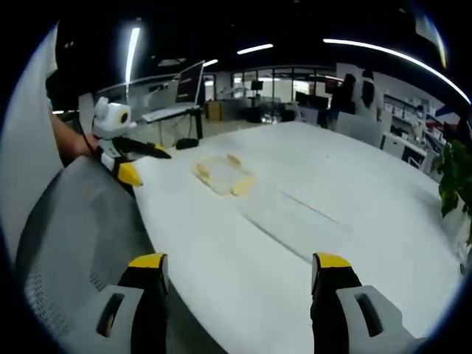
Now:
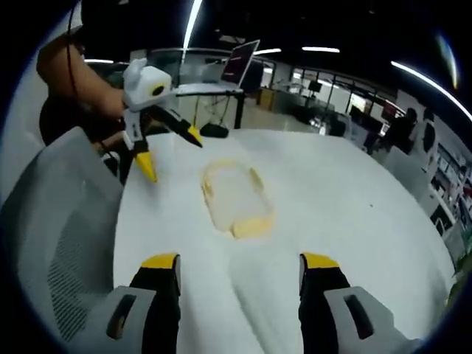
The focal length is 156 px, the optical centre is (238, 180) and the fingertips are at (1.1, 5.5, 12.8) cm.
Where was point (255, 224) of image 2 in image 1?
[245, 184]
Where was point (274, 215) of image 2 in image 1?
[257, 177]
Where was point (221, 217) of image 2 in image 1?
[220, 187]
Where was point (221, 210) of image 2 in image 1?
[218, 183]
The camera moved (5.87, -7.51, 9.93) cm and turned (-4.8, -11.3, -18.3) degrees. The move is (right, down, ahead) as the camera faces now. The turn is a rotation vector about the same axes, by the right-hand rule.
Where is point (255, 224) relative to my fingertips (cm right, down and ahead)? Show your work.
Match in image 1: (245, 184)
Lens distortion: small
Without the rotation = (245, 184) rotated by (4.8, 11.3, 18.3) degrees = (276, 178)
Shift in y = 178 - 224 = -46 px
Pixels from centre = 178 - 180 = -2 px
Depth = (focal length * move down - pixels from centre * move ahead) / shift = (156 * (-7.51) - (-2) * 9.93) / (-46) = (-1171.56 - (-19.86)) / (-46) = -1151.7 / (-46) = 25.0 cm
Right of the camera = (x - centre x) * depth / focal length = (255 - 238) * 25.0 / 156 = 2.7 cm
Down from the camera = (y - centre y) * depth / focal length = (224 - 180) * 25.0 / 156 = 7.1 cm
From the fingertips = (right, down, depth) - fingertips = (2.7, 7.1, 25.0) - (1.1, 5.5, 12.8) = (1.6, 1.6, 12.2) cm
Is that point where the fingertips would close? no
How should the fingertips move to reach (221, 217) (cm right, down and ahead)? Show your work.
Match in image 1: (220, 187)
Lens distortion: small
Without the rotation = (220, 187) rotated by (4.8, 11.3, 18.3) degrees = (251, 173)
Shift in y = 173 - 217 = -44 px
Pixels from centre = 173 - 180 = -7 px
Depth = (focal length * move down - pixels from centre * move ahead) / shift = (156 * (-7.51) - (-7) * 9.93) / (-44) = (-1171.56 - (-69.51)) / (-44) = -1102.05 / (-44) = 25.0 cm
Right of the camera = (x - centre x) * depth / focal length = (221 - 238) * 25.0 / 156 = -2.7 cm
Down from the camera = (y - centre y) * depth / focal length = (217 - 180) * 25.0 / 156 = 5.9 cm
From the fingertips = (right, down, depth) - fingertips = (-2.7, 5.9, 25.0) - (1.1, 5.5, 12.8) = (-3.8, 0.4, 12.2) cm
Is that point where the fingertips would close? no
